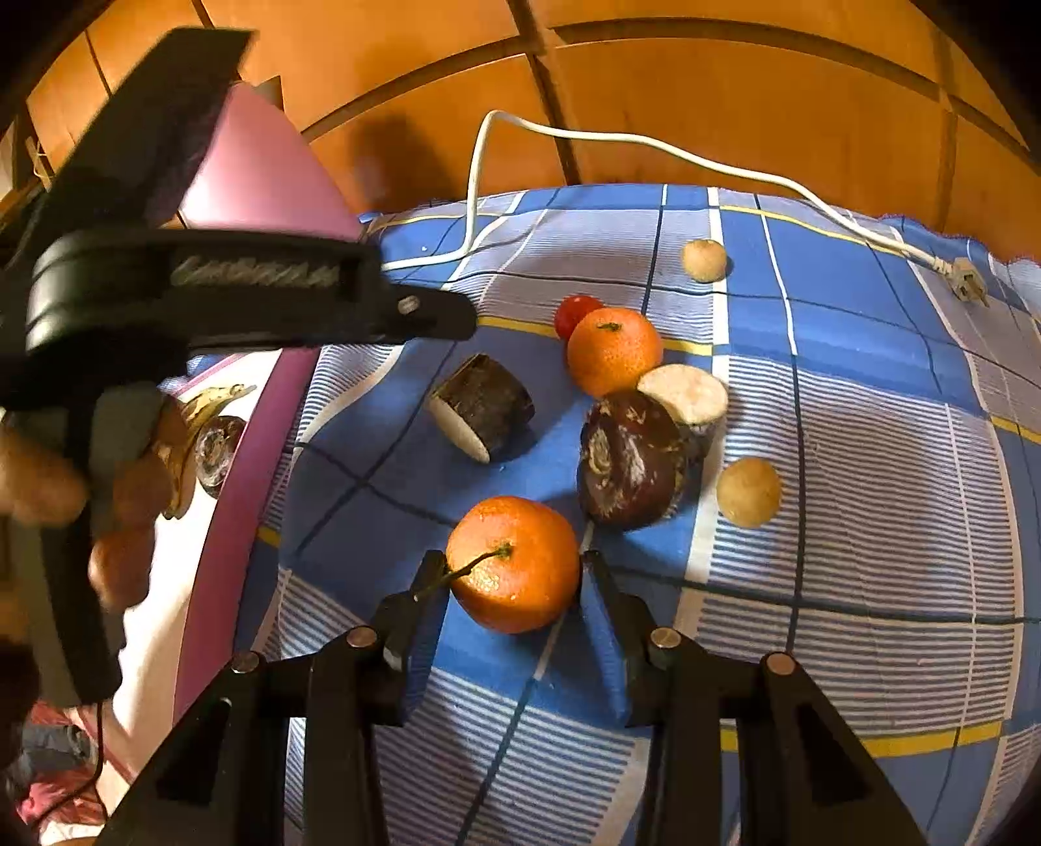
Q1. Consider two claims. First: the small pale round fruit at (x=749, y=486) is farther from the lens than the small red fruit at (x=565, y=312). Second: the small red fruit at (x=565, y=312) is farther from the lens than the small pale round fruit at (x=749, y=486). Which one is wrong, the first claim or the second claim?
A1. the first claim

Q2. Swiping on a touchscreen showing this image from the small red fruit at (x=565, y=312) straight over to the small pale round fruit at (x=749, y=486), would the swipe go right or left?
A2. right

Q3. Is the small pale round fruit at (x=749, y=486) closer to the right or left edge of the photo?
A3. right

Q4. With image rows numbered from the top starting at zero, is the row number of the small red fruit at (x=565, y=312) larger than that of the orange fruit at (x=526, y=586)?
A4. no

